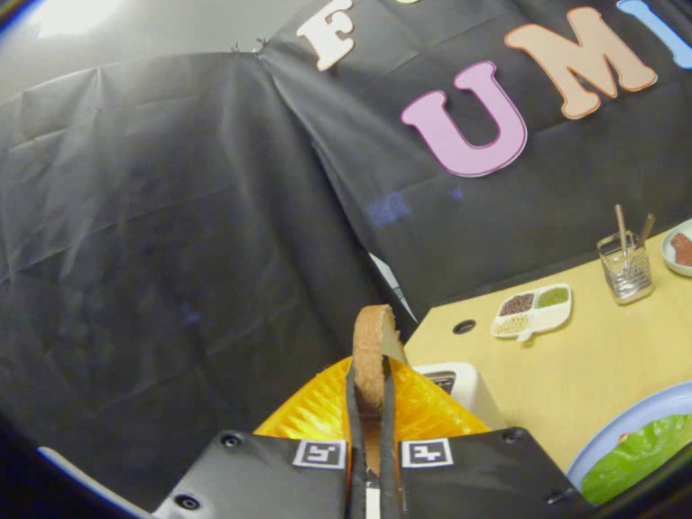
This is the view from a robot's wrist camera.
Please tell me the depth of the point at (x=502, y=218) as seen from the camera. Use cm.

It's about 72.9 cm away.

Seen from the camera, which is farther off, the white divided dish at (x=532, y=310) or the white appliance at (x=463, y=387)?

That would be the white divided dish.

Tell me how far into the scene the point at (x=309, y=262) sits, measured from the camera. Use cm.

Its depth is about 85.7 cm.

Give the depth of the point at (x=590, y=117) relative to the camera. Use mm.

463 mm, roughly.

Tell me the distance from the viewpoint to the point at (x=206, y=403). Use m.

I'd estimate 0.532 m.

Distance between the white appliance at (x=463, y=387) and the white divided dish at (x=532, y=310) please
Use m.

About 0.386 m, straight-line.

